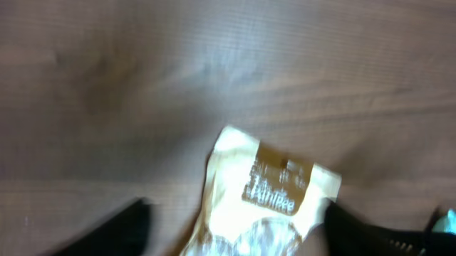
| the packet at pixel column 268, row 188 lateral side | right |
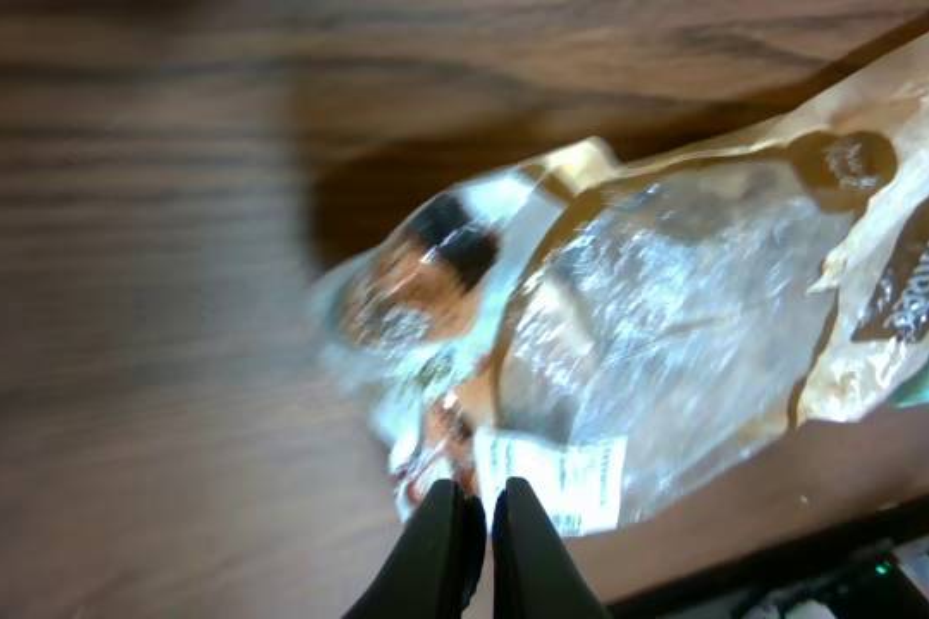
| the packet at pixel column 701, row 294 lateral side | right |
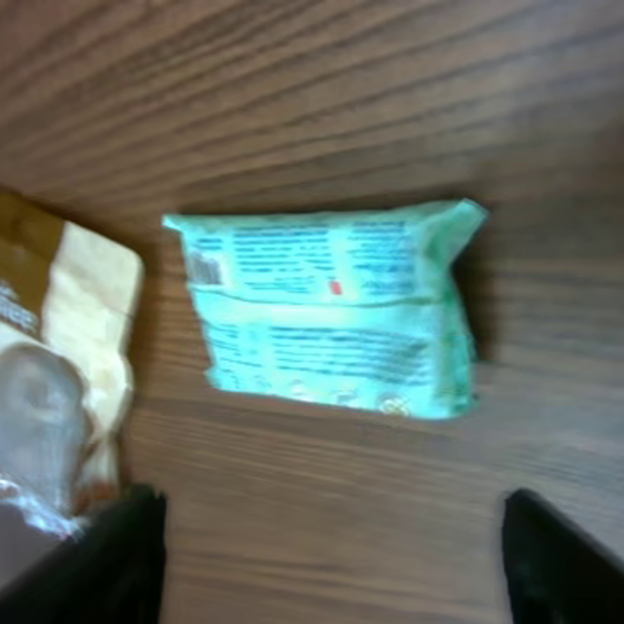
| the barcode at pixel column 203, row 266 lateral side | left |
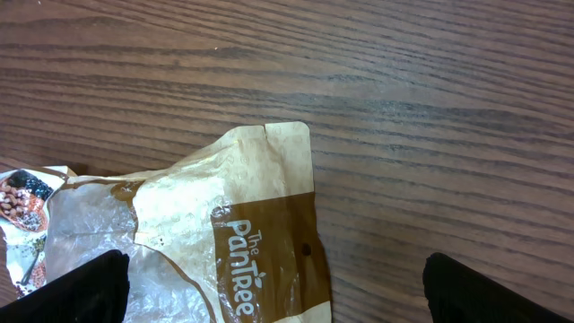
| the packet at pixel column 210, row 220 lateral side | left |
